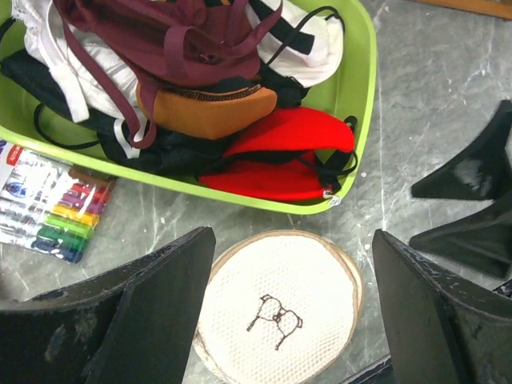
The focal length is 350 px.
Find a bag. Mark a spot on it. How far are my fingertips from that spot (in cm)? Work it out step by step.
Where the fingertips would meet: pixel (292, 234), depth ~ 14.9 cm
Bag: pixel (271, 168), depth ~ 39.0 cm
Forward = object depth - fingertip depth = 39.0 - 14.9 = 24.1 cm
Right of the fingertips ~ -3.4 cm
Down from the fingertips ~ -4.6 cm
Total distance = sqrt(forward**2 + right**2 + down**2) = sqrt(24.1**2 + (-3.4)**2 + (-4.6)**2) = 24.8 cm
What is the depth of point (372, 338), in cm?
42.9
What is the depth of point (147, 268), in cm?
9.4
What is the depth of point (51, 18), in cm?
28.8
